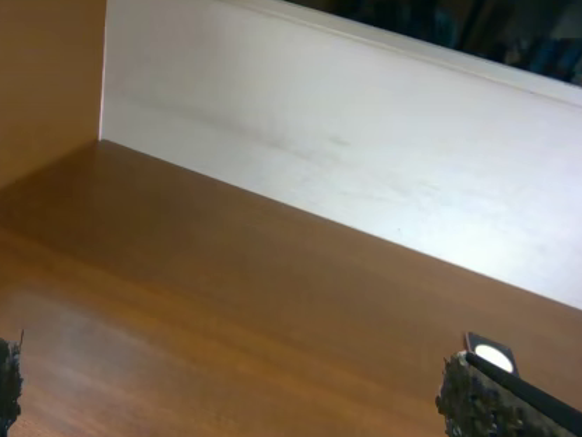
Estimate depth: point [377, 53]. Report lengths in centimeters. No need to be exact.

85cm

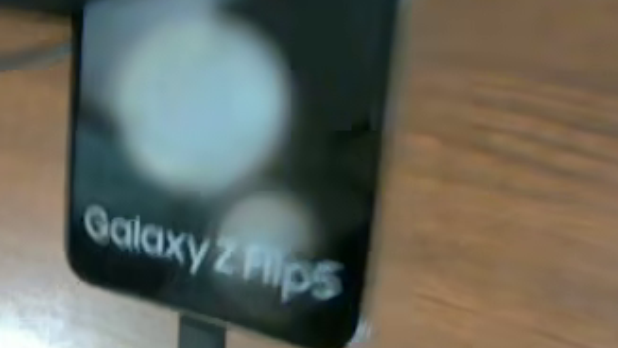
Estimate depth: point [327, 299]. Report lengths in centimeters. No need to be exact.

11cm

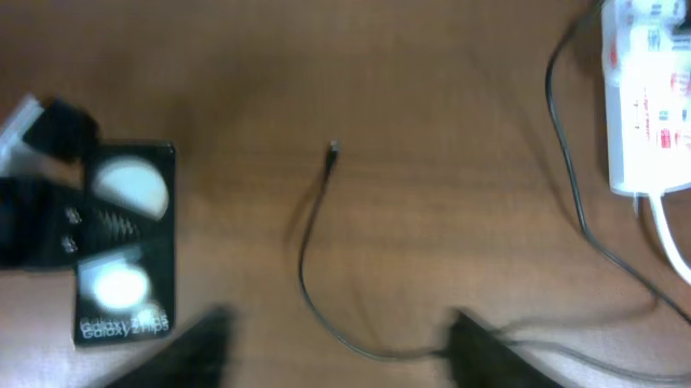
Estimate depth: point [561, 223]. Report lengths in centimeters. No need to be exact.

35cm

